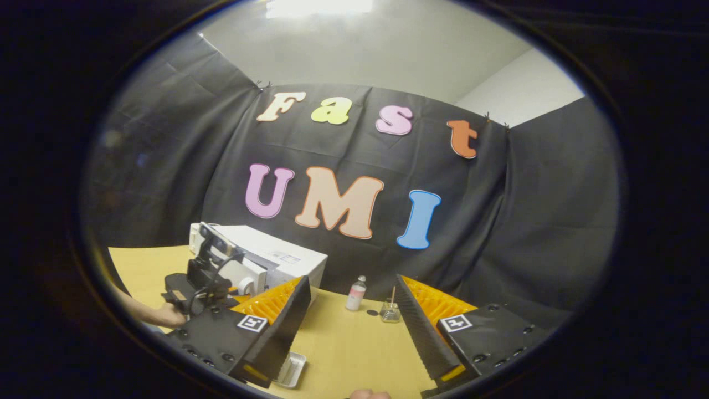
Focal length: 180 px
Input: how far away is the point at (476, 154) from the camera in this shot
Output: 75.9 cm
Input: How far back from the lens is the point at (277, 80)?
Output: 100.6 cm
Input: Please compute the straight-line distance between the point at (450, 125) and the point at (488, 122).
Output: 30.6 cm
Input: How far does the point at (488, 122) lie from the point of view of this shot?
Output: 75.1 cm
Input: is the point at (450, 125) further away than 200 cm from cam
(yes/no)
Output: No
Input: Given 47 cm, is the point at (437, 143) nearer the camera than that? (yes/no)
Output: No
